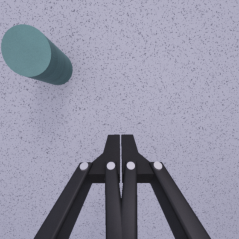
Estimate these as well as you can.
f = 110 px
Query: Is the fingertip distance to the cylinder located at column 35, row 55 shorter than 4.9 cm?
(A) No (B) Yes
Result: (A) No
